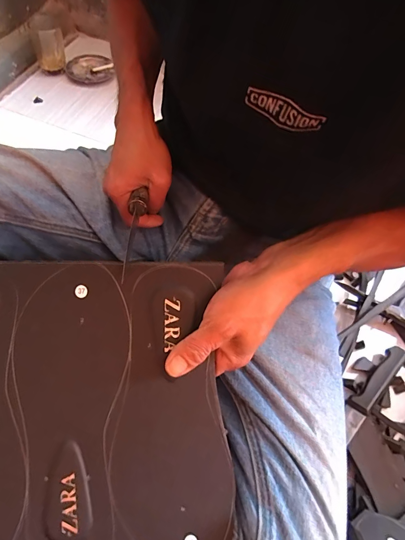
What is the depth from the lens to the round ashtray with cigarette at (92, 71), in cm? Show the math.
Edge pixels: (64, 70), (114, 70)
Real size across the line of sight ≈ 12.0 cm
Size in pixels = 114 − 64 = 50 px
Focal length ≈ 320 px
Depth = focal length × real size ÷ size in pixels = 320 × 12.0 ÷ 50 = 76.8 cm
